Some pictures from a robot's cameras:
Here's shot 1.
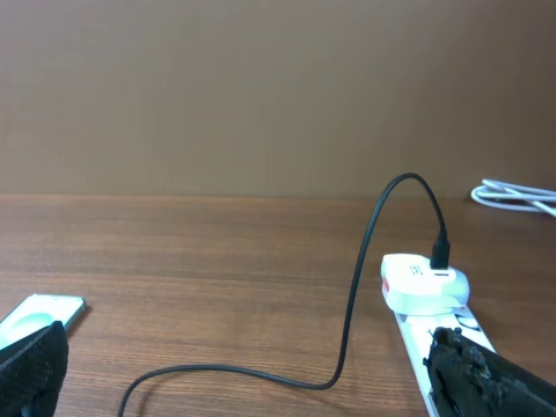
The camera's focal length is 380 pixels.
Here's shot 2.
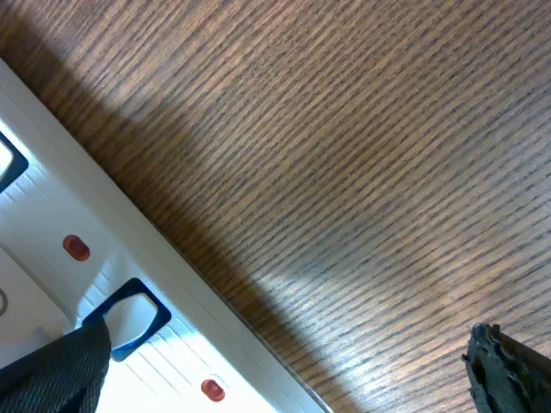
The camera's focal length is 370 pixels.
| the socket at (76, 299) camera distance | 10 cm |
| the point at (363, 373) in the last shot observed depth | 12 cm |
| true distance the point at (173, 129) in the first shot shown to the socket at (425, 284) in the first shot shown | 44 cm |
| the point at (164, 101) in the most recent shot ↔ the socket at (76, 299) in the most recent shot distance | 6 cm |
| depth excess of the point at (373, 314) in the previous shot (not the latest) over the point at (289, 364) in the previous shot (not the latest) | 6 cm |
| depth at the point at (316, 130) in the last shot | 10 cm |
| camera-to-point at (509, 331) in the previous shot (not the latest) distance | 37 cm |
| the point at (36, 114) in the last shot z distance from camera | 11 cm |
